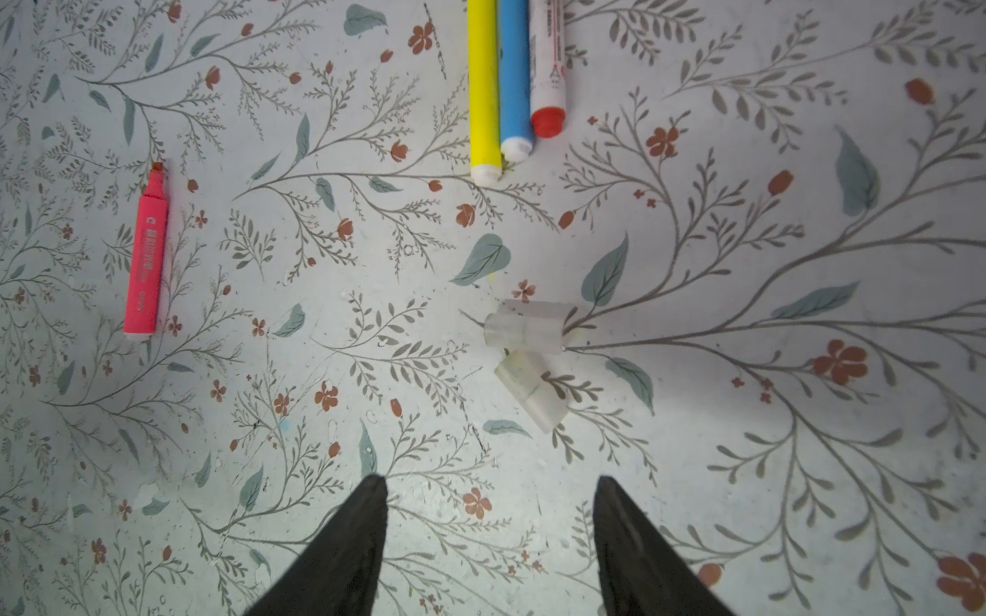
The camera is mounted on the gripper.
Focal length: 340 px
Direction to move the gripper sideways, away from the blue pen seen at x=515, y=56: left.
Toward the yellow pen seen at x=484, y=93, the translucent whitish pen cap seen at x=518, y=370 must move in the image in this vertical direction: up.
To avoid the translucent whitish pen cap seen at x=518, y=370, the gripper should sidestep left.
